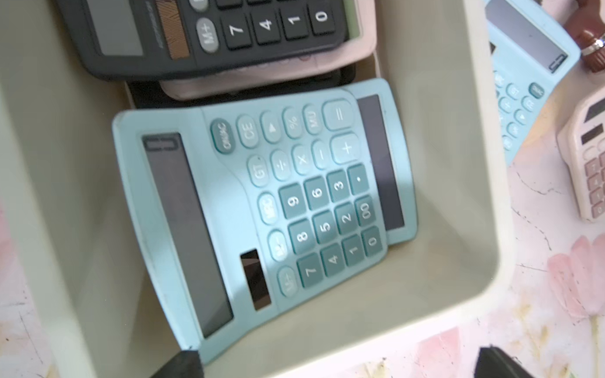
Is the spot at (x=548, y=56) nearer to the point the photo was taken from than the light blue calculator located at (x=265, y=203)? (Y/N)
N.
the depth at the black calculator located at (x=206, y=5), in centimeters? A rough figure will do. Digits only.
17
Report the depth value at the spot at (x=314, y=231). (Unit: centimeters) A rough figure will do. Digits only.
19
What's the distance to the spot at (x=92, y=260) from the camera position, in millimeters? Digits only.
142
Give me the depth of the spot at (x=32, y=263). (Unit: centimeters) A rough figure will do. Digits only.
12
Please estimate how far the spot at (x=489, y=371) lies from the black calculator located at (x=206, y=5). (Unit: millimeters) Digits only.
205
